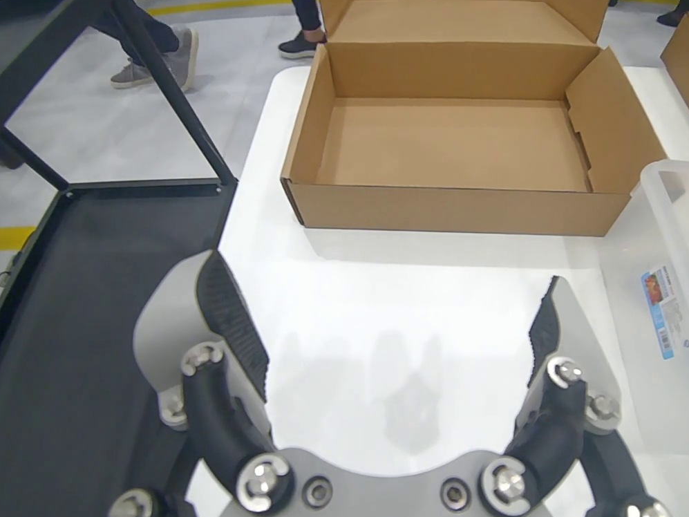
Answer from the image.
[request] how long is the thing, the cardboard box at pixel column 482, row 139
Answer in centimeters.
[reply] 32 centimeters.
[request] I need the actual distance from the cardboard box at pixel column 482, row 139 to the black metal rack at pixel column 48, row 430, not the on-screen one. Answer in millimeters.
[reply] 678 millimeters.
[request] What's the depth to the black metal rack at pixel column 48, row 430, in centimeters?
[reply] 42 centimeters.
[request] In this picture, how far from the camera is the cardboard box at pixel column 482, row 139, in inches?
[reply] 15 inches.
